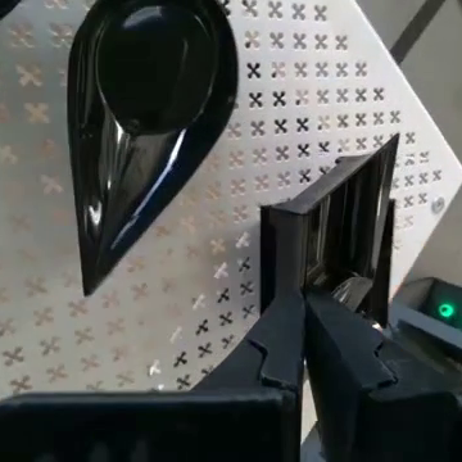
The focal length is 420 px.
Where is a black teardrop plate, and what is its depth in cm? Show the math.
Pixel: (152, 63)
Edge pixels: (69, 147), (212, 147)
Size in pixels = 212 - 69 = 143 px
Actual size ≈ 4.5 cm
Depth = focal length * actual size / size in pixels = 420 * 4.5 / 143 = 13.2 cm
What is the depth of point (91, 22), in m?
0.12
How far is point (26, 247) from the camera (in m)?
0.14
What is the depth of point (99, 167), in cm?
12.1
